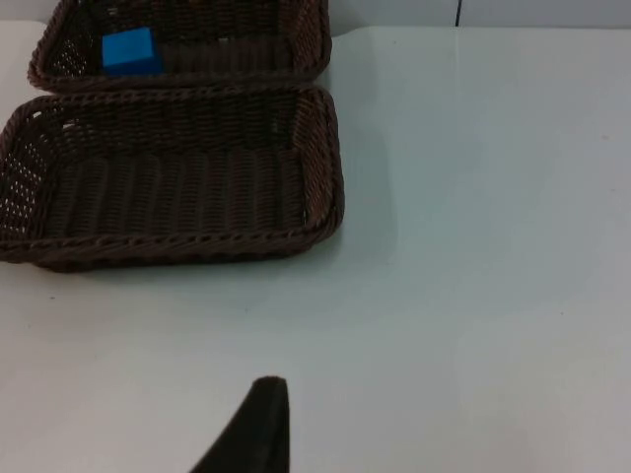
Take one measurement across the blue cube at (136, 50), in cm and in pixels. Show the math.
True size ~ 5.4 cm
Opposite edges: (102, 52), (155, 50)
Size in pixels = sqrt((155 - 102)**2 + (52 - 50)**2) = 53 px
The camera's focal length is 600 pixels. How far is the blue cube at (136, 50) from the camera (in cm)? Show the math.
Depth = focal length * true size / size in pixels = 600 * 5.4 / 53 = 61.1 cm
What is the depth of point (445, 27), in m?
0.730
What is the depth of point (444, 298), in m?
0.474
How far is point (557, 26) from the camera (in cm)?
71.9
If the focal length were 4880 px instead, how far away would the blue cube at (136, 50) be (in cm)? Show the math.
Depth = focal length * true size / size in pixels = 4880 * 5.4 / 53 = 497.2 cm
